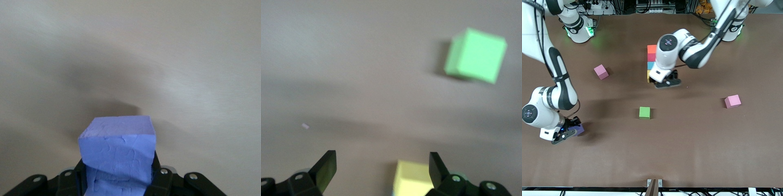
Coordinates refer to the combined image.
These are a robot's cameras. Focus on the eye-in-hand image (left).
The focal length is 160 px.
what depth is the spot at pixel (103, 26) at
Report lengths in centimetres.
19 cm

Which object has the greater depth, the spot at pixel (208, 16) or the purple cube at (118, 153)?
the spot at pixel (208, 16)

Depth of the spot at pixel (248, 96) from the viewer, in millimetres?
194 mm

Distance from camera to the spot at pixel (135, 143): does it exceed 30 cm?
no

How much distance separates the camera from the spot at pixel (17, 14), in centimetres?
20 cm

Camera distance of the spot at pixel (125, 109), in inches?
8 in

